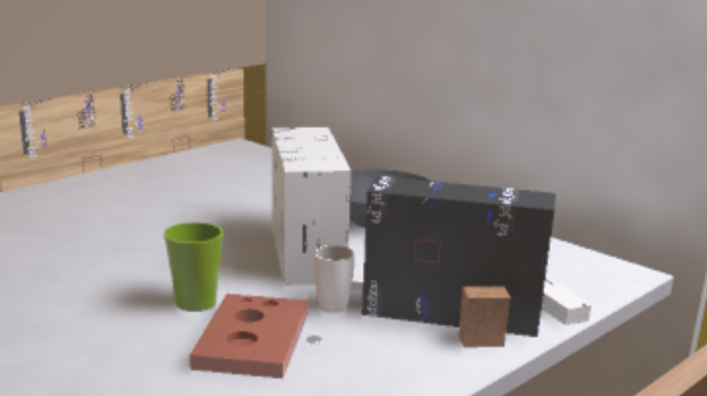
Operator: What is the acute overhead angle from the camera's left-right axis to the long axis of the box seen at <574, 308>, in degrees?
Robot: 66
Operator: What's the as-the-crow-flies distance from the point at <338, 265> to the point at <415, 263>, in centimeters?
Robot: 9.3
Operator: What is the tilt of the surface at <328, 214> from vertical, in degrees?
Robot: 0
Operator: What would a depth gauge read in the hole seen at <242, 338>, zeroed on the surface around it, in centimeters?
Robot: 1.0
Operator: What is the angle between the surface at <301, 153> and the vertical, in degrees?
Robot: 90
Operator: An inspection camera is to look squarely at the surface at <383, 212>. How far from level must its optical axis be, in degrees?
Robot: 0
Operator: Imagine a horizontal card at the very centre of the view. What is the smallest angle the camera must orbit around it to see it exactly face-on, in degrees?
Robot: 71
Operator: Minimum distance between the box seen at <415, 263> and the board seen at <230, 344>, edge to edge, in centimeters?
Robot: 6.6
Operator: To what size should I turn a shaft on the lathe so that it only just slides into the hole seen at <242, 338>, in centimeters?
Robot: 3.6
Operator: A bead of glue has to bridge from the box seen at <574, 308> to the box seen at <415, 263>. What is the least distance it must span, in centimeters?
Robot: 1.4
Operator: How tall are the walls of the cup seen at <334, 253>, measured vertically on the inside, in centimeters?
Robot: 6.6
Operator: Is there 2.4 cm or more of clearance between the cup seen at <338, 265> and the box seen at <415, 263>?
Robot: nope
